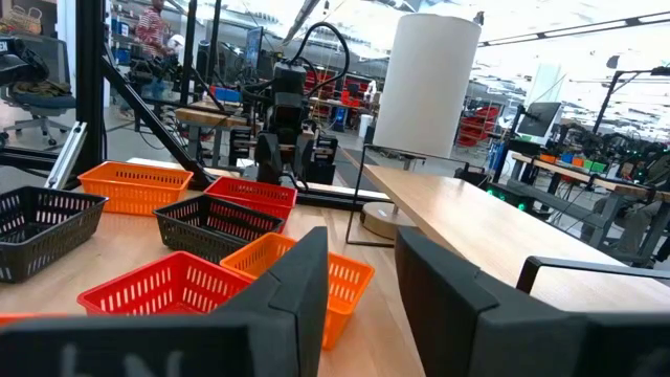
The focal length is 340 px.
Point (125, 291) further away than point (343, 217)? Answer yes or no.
No.

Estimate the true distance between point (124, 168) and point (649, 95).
Roughly 4.09 metres.

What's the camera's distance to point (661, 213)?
Roughly 2.28 metres.

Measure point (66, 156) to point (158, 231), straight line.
Roughly 0.26 metres.

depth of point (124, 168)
Roughly 0.59 metres.

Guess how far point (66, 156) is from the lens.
Roughly 0.60 metres.

